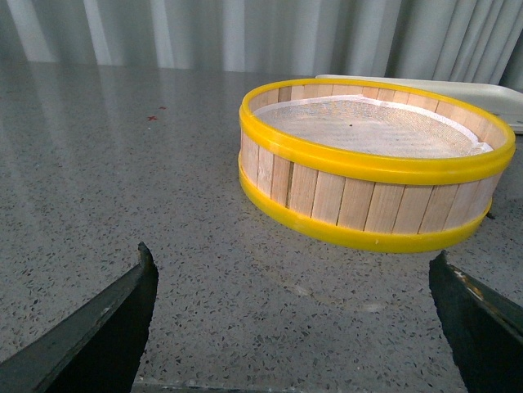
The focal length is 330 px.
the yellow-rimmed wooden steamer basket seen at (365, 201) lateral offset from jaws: 2.2 inches right
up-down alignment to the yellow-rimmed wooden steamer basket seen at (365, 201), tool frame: 1.2 inches down
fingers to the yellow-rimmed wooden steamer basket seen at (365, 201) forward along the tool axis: 3.8 inches
